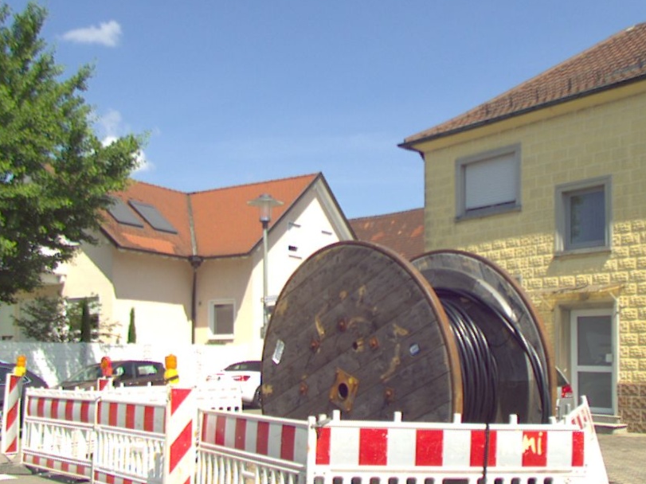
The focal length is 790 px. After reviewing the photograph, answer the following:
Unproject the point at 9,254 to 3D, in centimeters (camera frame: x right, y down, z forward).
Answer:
(-708, 28, 1789)

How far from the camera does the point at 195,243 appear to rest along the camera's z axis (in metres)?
30.1

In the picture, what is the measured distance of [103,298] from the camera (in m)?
26.4

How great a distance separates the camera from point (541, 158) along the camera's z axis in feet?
56.8

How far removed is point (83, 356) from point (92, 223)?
3592 mm

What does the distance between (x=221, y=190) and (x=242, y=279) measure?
6.98 meters

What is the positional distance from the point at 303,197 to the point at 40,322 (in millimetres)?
11572

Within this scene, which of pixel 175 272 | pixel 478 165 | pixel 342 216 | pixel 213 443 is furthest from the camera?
pixel 342 216

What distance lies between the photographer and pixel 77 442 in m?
9.04

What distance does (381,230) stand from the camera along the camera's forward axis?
52.7 m

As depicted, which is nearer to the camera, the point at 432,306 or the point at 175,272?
the point at 432,306

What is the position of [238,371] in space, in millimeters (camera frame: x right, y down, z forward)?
(-2591, 3844, 24015)

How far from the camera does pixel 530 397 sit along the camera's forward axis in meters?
6.54

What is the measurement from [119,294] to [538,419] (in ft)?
71.7

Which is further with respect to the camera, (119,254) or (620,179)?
(119,254)

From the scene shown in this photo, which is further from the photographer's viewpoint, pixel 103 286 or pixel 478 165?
pixel 103 286

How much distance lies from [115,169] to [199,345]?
10212 millimetres

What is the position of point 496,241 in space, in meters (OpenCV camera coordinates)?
(3.90, 0.01, 18.02)

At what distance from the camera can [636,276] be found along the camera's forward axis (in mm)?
15341

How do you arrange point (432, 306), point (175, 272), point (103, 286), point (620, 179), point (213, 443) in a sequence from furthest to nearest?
1. point (175, 272)
2. point (103, 286)
3. point (620, 179)
4. point (213, 443)
5. point (432, 306)

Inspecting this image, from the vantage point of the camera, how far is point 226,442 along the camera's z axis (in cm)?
649

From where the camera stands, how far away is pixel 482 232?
18.4m

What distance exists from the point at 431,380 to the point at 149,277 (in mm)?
23014
